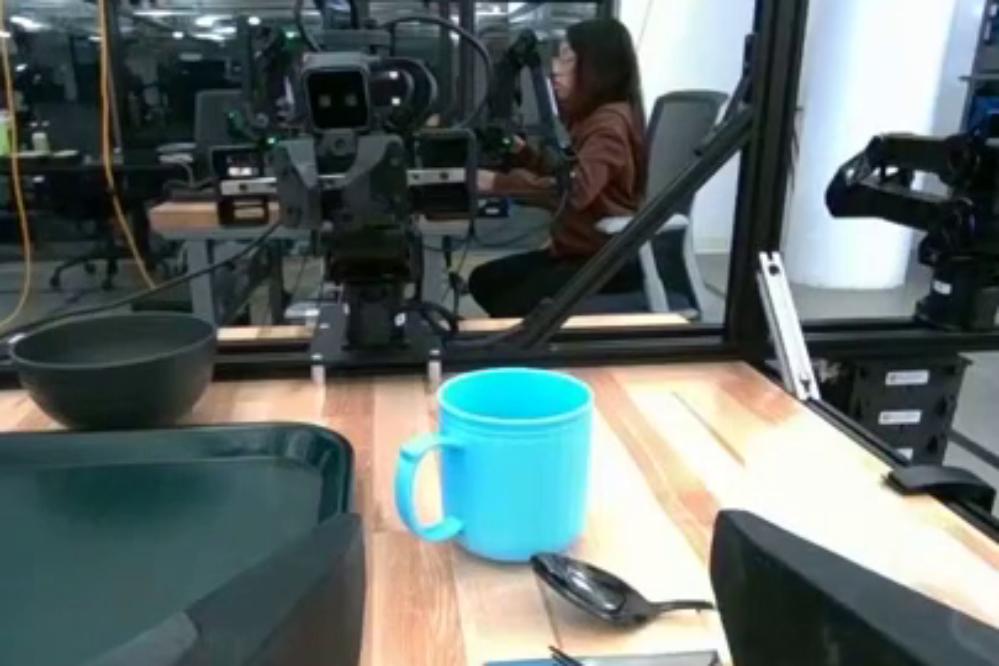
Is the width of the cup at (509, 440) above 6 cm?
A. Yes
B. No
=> A
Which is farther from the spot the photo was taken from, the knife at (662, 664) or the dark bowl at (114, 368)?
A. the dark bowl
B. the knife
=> A
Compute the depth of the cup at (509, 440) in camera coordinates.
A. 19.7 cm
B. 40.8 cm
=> B
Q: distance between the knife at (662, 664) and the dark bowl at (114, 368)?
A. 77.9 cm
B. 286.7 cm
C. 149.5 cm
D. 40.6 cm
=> D
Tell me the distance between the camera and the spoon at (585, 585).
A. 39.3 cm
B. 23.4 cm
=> A
